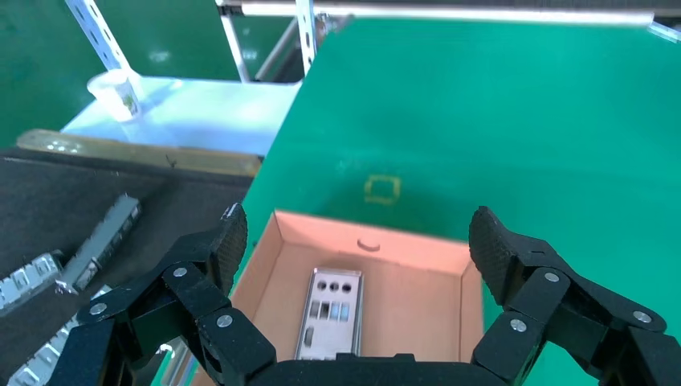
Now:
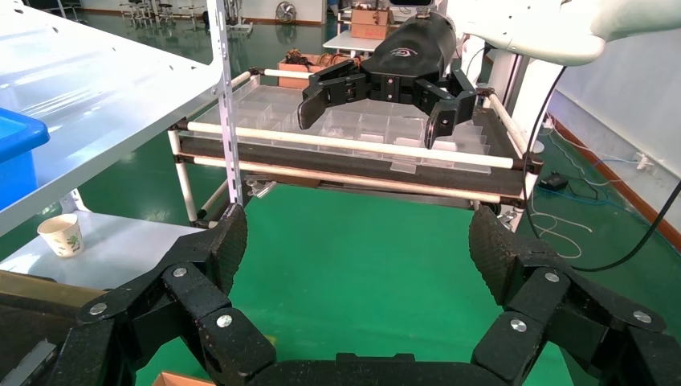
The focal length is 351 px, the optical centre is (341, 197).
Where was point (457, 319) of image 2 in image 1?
[641, 153]
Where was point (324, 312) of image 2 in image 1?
[455, 150]
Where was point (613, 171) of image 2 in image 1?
out of view
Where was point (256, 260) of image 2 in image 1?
[351, 96]
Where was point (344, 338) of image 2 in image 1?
[489, 178]
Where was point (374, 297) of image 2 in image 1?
[517, 131]
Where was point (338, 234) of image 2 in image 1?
[449, 63]
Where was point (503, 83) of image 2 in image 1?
out of view
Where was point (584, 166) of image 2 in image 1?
out of view
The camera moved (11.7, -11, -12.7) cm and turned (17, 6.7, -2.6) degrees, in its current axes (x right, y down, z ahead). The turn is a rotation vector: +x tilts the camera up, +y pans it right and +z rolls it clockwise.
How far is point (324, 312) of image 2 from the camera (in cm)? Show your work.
In image 1: (455, 150)
Lens distortion: small
Without the rotation = (455, 150) rotated by (-17, -6.7, 2.6) degrees = (411, 259)
Disparity in x = 411 - 324 = 87 px
Pixels from centre = 411 - 341 = 70 px
Depth = (focal length · move right - pixels from centre · move ahead) / disparity = (351 · 11.7 - 70 · (-12.7)) / 87 = (4106.7 - (-889)) / 87 = 4995.7 / 87 = 57.4 cm
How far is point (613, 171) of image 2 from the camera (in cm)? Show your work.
In image 1: out of view, so can't triangulate
Estimated depth ≈ 265.5 cm
